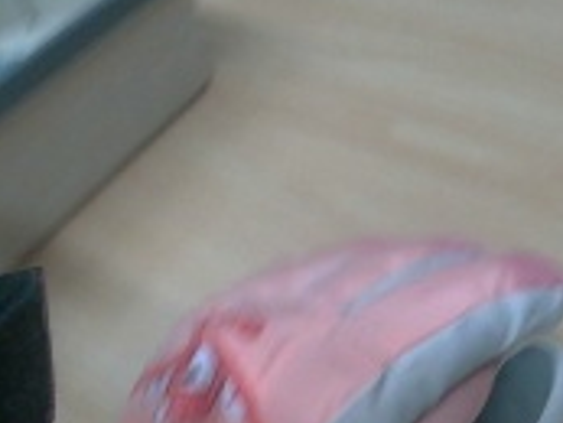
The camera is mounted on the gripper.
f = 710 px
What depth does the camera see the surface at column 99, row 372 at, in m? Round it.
around 0.28 meters

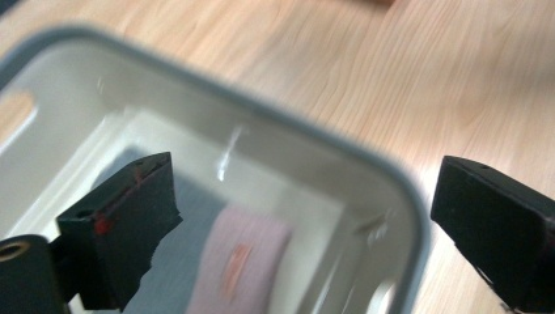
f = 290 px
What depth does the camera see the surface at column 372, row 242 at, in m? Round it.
around 0.20 meters

